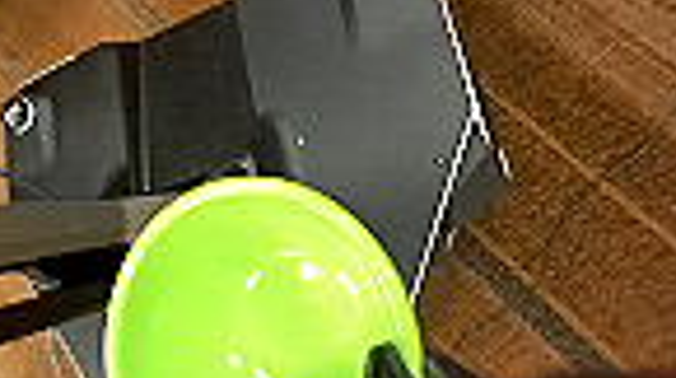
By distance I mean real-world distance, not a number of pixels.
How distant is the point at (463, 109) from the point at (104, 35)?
That's roughly 861 millimeters.
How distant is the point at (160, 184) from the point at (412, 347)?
That's roughly 474 millimeters.
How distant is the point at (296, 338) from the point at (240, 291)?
That's roughly 27 millimeters.
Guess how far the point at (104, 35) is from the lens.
The point at (104, 35) sits about 911 millimeters away.
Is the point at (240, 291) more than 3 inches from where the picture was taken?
Yes.
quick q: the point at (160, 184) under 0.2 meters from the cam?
No.
